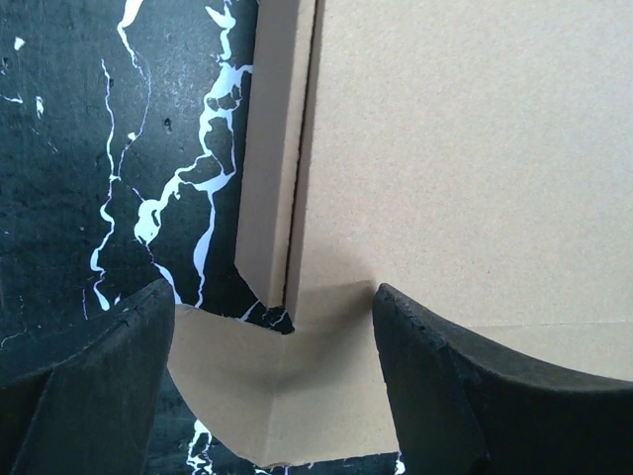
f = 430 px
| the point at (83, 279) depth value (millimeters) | 183 |
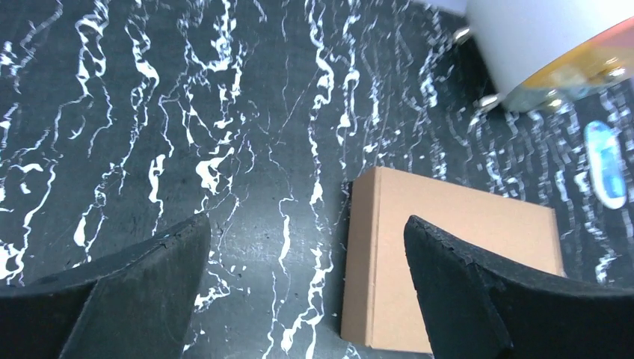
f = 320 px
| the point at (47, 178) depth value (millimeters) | 305 |
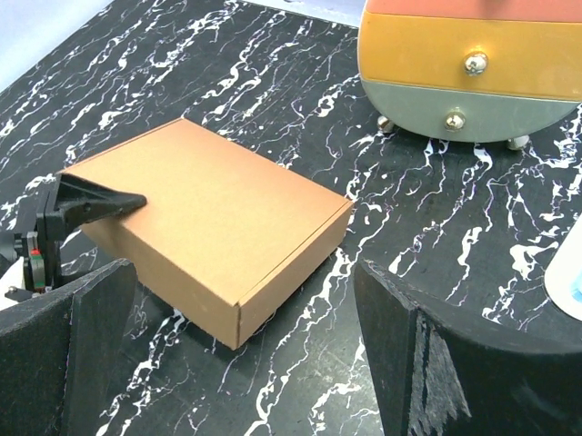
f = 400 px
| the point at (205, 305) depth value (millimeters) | 332 |
